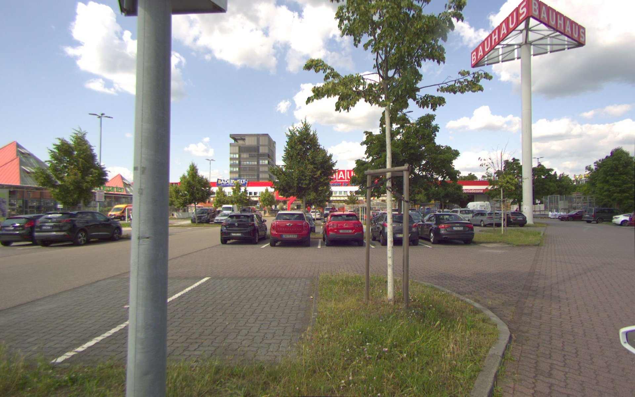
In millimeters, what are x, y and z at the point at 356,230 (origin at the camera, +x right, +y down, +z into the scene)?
(1582, 1231, 14108)

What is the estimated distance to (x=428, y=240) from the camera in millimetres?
16011

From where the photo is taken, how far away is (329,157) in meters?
19.6

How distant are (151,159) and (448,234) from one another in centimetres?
1419

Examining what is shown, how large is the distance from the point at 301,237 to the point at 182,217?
45.2 m

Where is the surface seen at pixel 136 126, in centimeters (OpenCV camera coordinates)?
(-113, -44, 201)

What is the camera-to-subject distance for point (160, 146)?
6.88 feet

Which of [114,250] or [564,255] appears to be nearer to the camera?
[564,255]

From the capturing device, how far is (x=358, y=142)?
775 inches

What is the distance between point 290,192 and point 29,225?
12882 millimetres

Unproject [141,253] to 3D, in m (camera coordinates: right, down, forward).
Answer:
(-6.20, 1.76, 11.33)

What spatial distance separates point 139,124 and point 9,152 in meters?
89.3

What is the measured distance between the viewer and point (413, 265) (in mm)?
8921

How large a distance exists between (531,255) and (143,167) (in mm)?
11883

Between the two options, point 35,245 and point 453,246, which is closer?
point 453,246

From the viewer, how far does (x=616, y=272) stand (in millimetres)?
7781

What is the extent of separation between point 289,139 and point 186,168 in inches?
899

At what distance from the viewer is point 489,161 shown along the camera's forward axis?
701 inches

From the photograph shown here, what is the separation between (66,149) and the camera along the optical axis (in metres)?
18.6

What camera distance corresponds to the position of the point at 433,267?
865 centimetres

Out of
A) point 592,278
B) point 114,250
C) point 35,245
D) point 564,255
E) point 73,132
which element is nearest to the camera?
point 592,278

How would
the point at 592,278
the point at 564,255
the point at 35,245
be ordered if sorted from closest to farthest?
the point at 592,278
the point at 564,255
the point at 35,245

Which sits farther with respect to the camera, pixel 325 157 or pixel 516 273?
pixel 325 157
